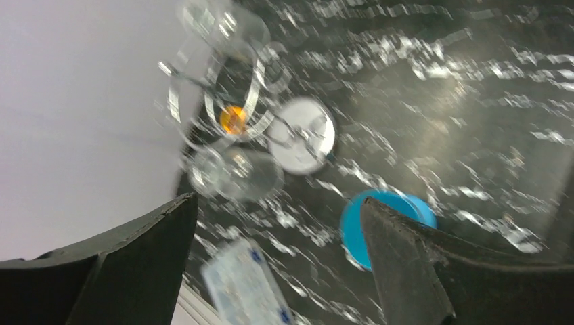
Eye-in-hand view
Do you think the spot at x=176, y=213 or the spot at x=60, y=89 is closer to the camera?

spot at x=176, y=213

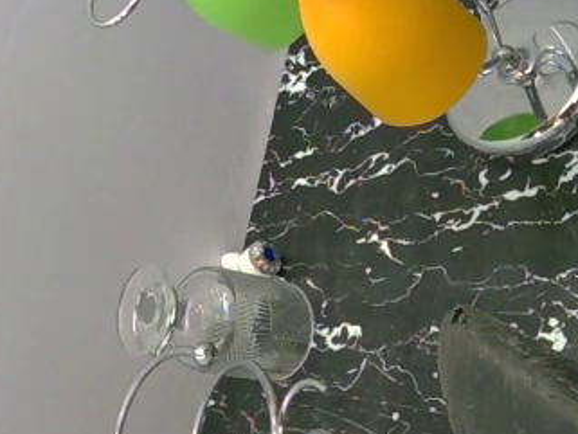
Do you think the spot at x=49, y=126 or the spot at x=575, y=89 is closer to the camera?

spot at x=575, y=89

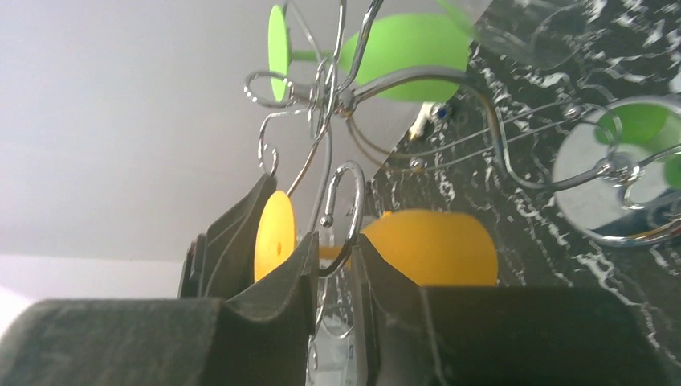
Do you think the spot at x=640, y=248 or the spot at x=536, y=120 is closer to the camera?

spot at x=640, y=248

